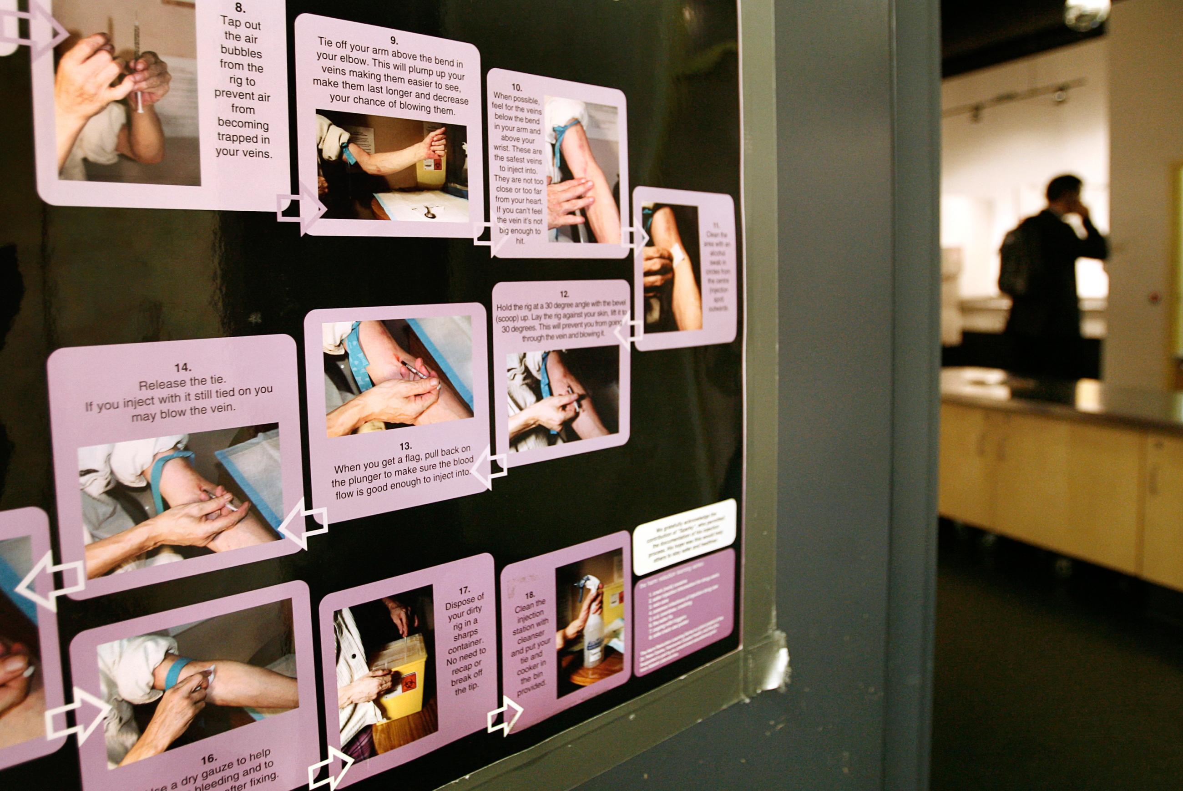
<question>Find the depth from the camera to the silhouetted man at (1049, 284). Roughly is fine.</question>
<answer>4.27 meters.</answer>
